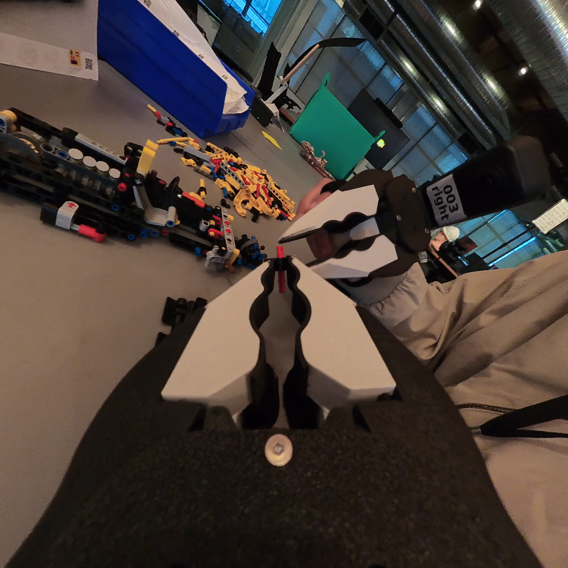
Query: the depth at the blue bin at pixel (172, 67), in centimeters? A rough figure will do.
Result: 38cm from the camera.
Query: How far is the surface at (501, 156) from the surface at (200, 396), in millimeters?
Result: Roughly 225mm.
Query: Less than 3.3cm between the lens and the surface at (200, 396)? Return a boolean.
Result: false
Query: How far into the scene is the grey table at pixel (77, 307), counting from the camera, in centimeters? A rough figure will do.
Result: Somewhere near 15cm.
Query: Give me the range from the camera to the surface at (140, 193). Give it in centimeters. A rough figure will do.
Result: Around 20cm.
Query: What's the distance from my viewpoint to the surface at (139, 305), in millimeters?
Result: Roughly 174mm from the viewpoint.
